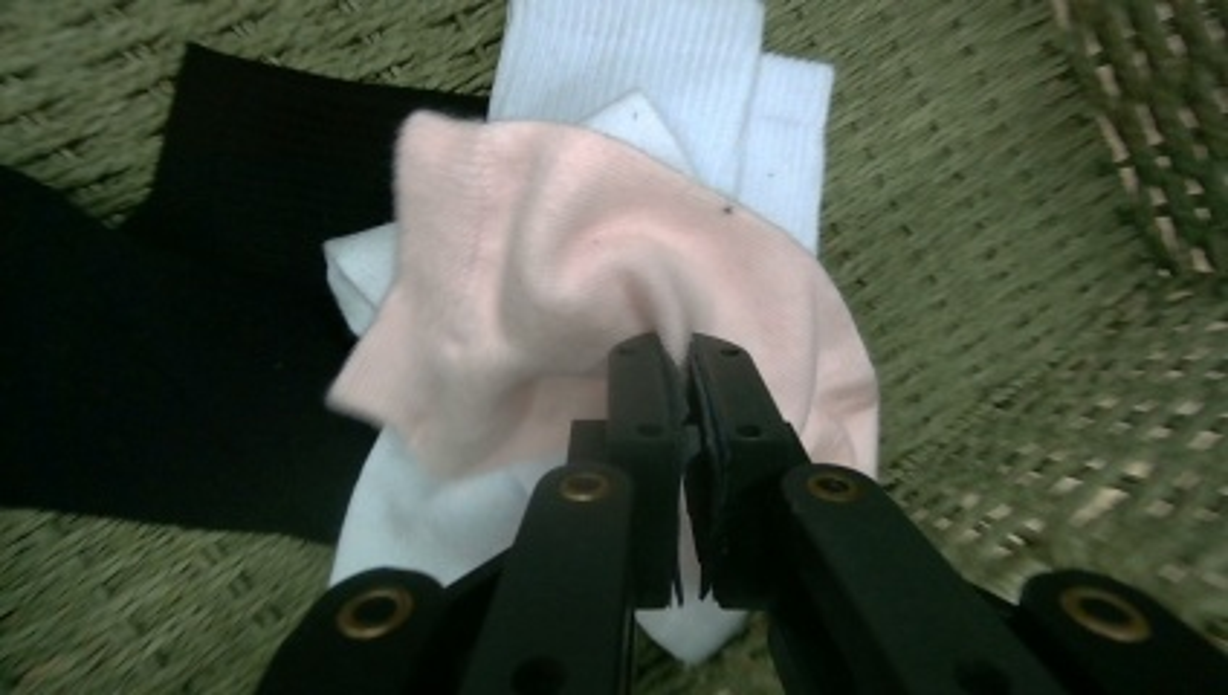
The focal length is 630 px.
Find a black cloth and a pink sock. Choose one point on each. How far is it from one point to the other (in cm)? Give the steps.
Black cloth: pixel (160, 334), depth ≈ 14.0 cm
Pink sock: pixel (566, 291), depth ≈ 11.8 cm
Gap across the image ≈ 9.3 cm
Depth gap = 14.0 − 11.8 = 2.2 cm
Straight-line distance = √(gap across the image² + depth gap²) = √(9.3² + 2.2²) = 9.6 cm
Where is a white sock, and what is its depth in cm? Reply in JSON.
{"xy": [682, 88], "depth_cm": 17.2}
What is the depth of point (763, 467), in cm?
8.0
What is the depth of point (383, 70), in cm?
17.2
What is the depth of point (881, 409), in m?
0.209
